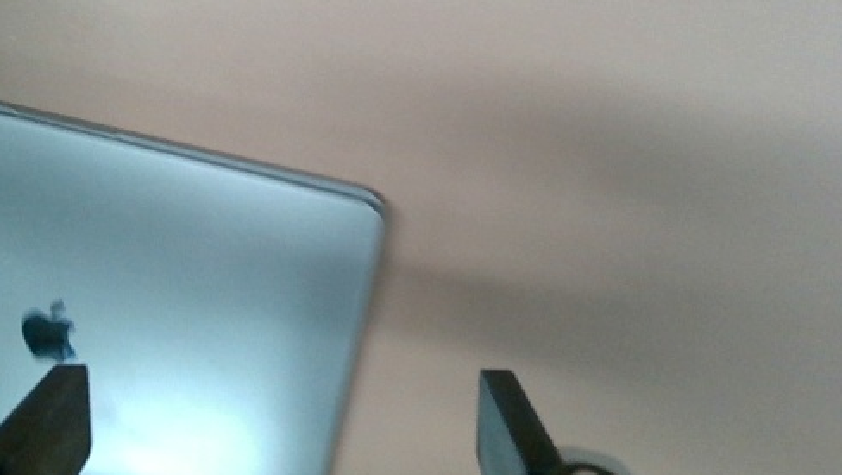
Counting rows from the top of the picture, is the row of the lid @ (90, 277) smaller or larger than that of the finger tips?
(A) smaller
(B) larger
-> (A)
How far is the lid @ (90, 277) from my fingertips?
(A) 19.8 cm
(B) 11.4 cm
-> (A)
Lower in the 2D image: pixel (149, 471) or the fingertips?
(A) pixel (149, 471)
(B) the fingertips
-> (A)
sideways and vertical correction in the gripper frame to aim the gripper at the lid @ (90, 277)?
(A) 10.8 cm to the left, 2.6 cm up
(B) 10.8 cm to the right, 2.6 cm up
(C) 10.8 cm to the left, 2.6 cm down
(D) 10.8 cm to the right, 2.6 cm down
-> (C)
